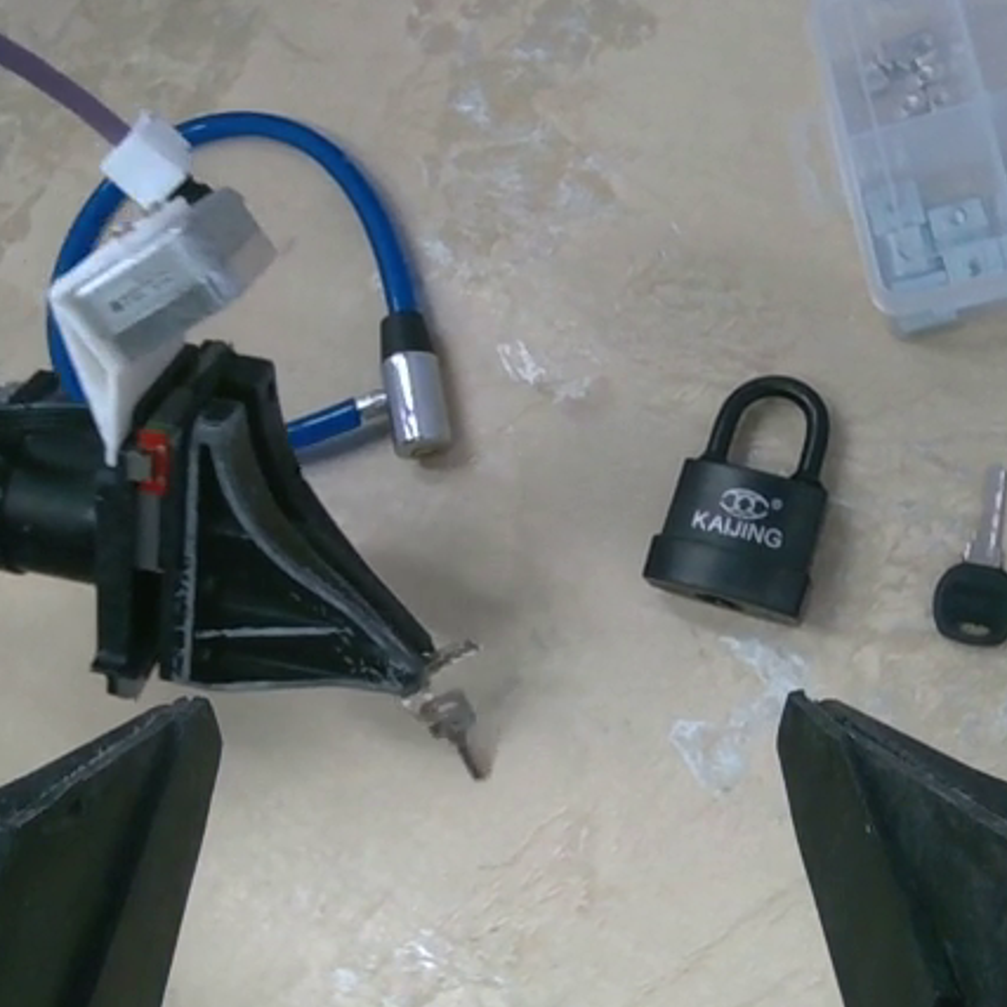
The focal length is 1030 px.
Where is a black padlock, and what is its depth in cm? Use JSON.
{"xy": [741, 531], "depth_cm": 35.7}
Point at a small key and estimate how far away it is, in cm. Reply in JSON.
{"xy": [977, 602], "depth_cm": 34.6}
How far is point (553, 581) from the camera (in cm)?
40.5
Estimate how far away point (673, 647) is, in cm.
38.2
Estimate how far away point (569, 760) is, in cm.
38.5
